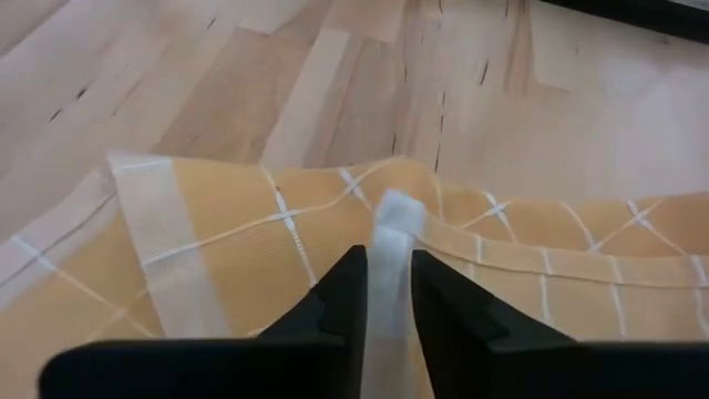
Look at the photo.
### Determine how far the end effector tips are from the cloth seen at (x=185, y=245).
The Euclidean distance from the gripper fingertips to the cloth seen at (x=185, y=245) is 2.9 inches.

